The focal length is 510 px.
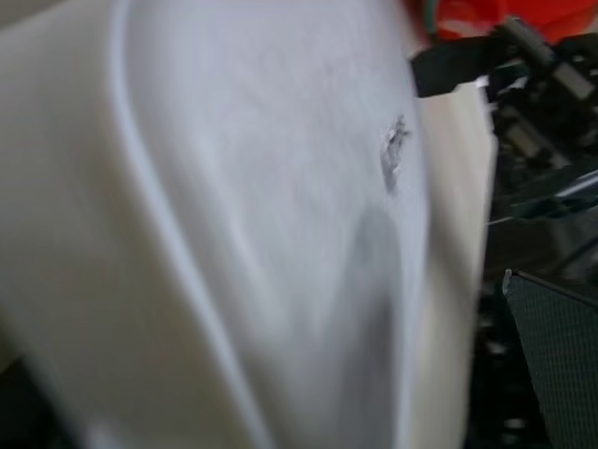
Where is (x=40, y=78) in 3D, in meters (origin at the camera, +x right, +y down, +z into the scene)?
(-0.038, -0.021, 0.074)

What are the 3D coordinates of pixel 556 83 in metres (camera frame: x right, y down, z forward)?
(0.120, -0.066, 0.239)

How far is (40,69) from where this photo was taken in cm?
7.5

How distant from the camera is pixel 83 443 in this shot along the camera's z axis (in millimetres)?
67

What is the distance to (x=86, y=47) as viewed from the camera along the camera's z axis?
0.08 metres

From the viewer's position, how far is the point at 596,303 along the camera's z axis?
0.07 metres

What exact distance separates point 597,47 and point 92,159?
0.24m

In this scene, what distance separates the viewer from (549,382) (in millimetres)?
81

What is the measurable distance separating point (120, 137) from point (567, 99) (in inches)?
8.85

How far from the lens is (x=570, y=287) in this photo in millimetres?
81

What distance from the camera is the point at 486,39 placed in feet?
0.87

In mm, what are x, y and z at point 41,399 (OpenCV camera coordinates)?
(-32, 22, 62)

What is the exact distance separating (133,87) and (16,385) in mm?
45

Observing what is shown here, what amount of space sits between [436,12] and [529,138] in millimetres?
154

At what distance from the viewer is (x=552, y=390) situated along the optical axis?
0.263 feet

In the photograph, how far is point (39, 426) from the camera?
0.06 meters
